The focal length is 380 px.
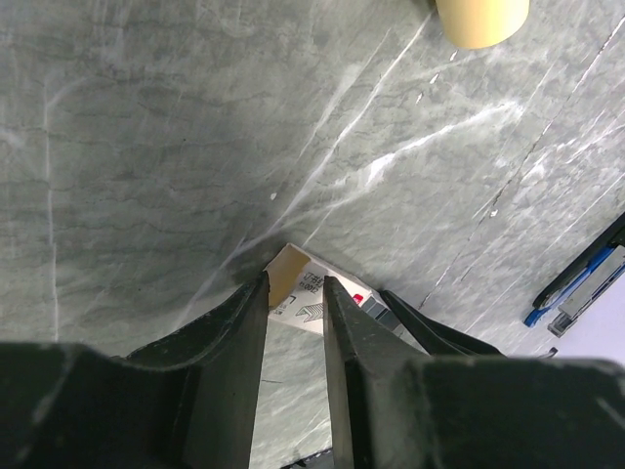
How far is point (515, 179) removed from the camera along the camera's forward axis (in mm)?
227

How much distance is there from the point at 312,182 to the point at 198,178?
0.143 feet

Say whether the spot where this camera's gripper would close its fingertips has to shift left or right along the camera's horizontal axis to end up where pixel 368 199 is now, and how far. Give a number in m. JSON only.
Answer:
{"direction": "right", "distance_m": 0.031}

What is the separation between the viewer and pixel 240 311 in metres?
0.10

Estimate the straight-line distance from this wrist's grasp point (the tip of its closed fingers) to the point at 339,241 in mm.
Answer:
34

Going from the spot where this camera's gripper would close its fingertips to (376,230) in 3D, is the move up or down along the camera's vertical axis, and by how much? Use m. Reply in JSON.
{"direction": "up", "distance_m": 0.021}

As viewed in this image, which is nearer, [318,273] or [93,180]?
[93,180]

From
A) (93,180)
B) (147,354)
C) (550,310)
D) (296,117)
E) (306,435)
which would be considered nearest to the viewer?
(147,354)

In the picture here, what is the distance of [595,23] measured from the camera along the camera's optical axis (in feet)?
0.58

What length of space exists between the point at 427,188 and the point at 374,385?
15.5 cm

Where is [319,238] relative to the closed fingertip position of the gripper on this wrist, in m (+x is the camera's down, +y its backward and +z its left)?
(-0.017, -0.015, -0.010)

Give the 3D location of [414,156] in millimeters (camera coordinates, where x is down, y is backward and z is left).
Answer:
(-35, -165, -45)

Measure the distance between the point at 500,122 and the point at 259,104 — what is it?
0.13 meters

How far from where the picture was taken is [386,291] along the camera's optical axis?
0.22m

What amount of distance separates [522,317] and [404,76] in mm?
407

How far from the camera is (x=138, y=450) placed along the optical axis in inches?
1.90

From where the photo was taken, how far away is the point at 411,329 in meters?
0.20

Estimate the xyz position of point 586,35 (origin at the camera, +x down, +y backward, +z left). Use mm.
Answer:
(-95, -179, -130)

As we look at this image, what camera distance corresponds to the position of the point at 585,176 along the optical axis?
0.933 feet

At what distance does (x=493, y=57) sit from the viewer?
0.15m

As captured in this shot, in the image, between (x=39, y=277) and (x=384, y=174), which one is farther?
(x=384, y=174)

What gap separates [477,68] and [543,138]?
92 millimetres

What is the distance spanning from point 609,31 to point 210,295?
227mm

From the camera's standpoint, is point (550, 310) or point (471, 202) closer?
point (471, 202)

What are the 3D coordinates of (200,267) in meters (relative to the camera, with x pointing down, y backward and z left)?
(0.011, -0.138, 0.040)

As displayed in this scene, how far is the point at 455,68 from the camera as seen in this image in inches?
5.76

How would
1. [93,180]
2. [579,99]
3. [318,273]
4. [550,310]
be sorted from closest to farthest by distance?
[93,180] → [318,273] → [579,99] → [550,310]
